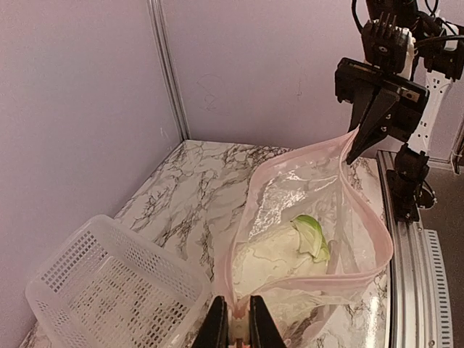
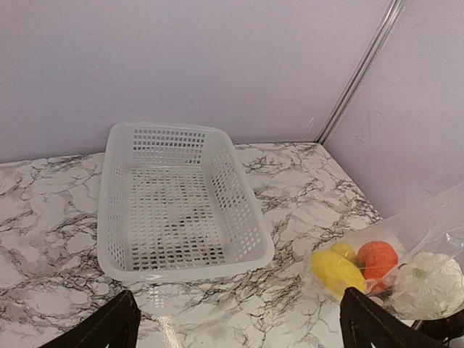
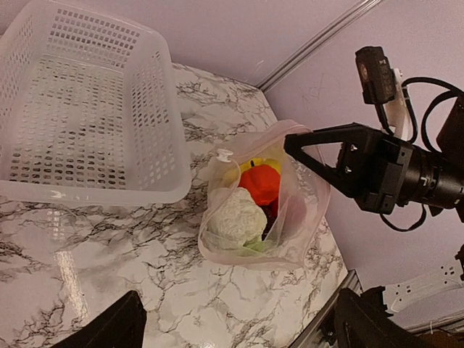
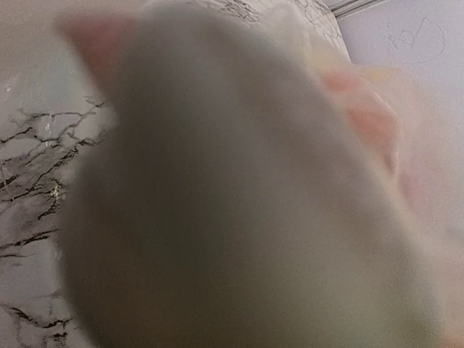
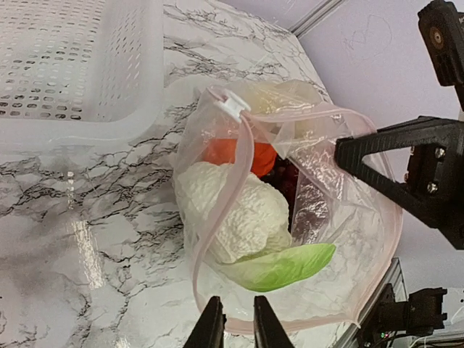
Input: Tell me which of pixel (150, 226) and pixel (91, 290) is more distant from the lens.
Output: Pixel (150, 226)
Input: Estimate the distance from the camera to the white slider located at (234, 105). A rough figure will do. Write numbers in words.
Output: Eleven centimetres
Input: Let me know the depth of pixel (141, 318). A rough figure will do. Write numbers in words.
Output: Eighteen centimetres
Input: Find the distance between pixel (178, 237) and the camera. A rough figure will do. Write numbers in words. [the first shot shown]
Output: Fifty-six centimetres
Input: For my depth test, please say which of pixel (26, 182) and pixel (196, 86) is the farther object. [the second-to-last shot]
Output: Pixel (196, 86)
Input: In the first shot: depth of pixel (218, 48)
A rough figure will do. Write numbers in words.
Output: Seventy-one centimetres
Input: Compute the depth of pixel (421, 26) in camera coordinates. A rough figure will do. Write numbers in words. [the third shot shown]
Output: Fifty centimetres
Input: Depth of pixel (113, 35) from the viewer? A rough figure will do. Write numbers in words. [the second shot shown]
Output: Thirty-eight centimetres
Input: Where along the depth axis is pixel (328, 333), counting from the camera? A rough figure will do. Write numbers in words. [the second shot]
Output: Thirty-nine centimetres
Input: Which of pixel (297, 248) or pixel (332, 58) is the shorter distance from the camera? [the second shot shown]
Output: Pixel (297, 248)
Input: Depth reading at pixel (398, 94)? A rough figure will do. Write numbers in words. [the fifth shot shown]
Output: Forty-nine centimetres
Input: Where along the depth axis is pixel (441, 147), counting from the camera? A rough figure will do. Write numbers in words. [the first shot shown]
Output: Sixty-two centimetres
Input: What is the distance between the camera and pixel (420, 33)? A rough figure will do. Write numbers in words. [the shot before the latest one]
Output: Thirty-nine centimetres
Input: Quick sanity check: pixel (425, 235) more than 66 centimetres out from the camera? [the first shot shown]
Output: No
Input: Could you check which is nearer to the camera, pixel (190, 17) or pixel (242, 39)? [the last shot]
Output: Pixel (190, 17)
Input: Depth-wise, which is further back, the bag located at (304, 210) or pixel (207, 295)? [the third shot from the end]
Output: Pixel (207, 295)
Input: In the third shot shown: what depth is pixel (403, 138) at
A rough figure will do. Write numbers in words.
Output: Eighteen centimetres
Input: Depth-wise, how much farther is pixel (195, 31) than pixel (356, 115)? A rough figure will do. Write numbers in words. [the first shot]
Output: Forty-nine centimetres
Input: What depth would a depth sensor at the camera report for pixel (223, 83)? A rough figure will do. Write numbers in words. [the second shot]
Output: Fifty-eight centimetres
